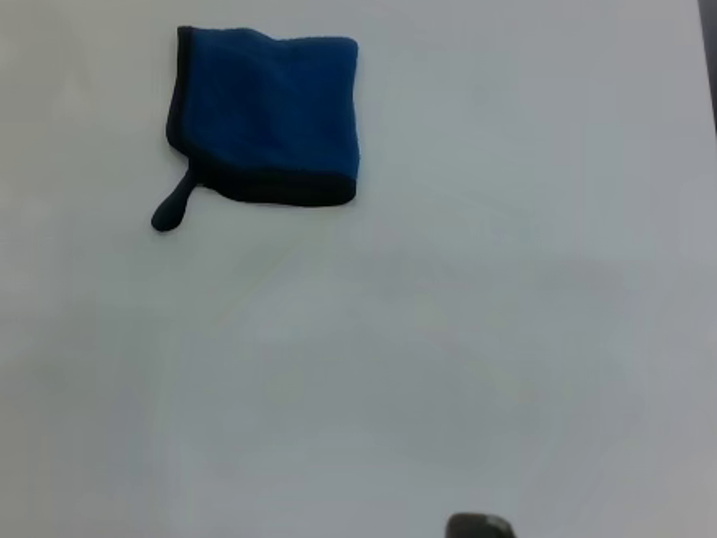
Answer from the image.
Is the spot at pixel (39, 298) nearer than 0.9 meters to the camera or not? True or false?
True.
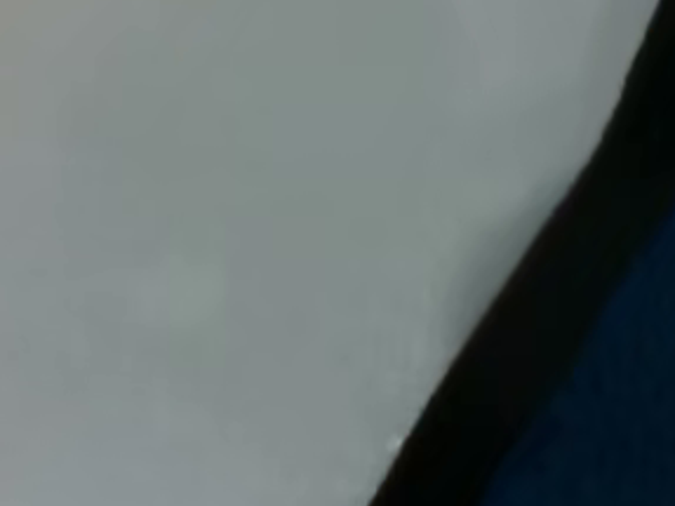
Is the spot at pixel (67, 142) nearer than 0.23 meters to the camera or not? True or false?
True.
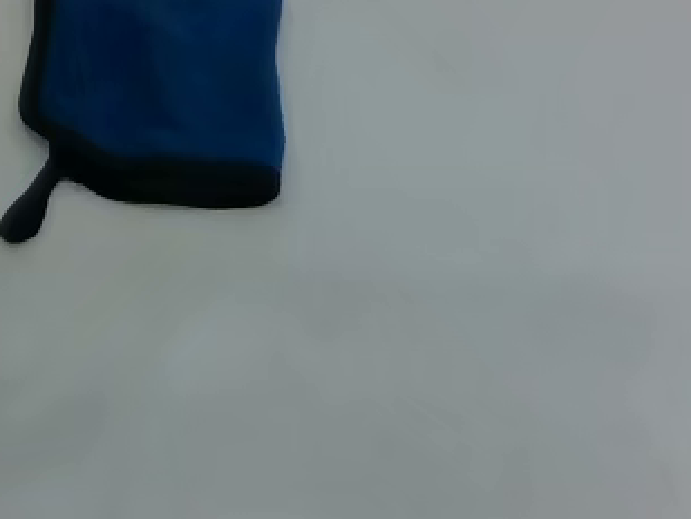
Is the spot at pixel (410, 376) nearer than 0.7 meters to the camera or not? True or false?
True.
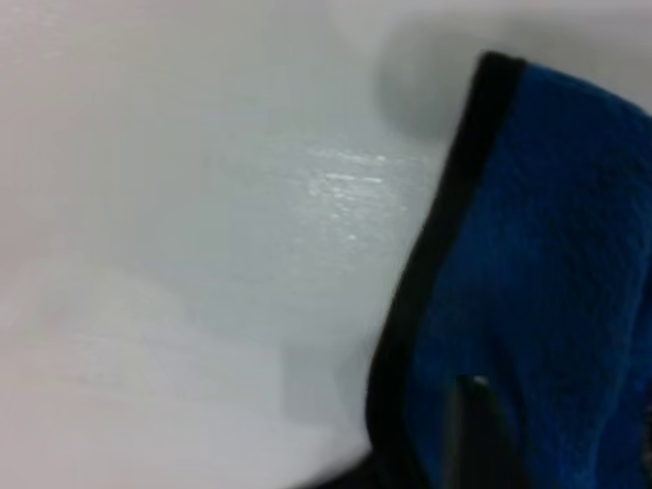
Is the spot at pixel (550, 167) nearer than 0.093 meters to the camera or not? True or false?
False.
